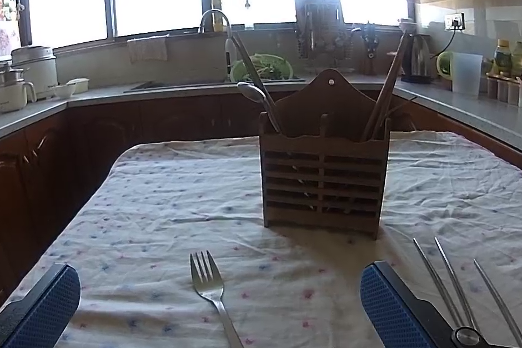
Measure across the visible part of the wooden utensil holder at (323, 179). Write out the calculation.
True size ≈ 18.6 cm
Edge pixels: (300, 226), (319, 74)
Apparent size = √((319 − 300)² + (226 − 74)²) = 153 px
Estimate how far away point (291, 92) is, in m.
1.367
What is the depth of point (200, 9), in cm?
197.9
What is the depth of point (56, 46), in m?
2.078
